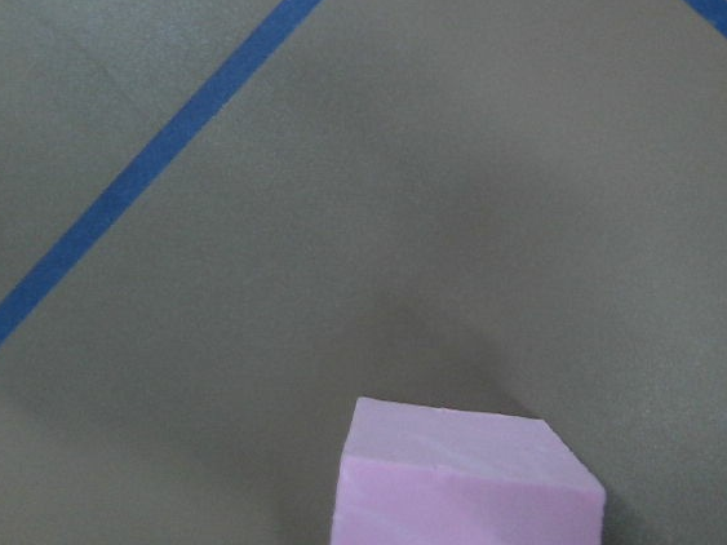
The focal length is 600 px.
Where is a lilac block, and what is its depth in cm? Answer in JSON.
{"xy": [430, 477], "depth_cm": 14.1}
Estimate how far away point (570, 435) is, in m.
0.201
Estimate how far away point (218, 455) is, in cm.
20.3
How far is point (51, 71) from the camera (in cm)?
21.0
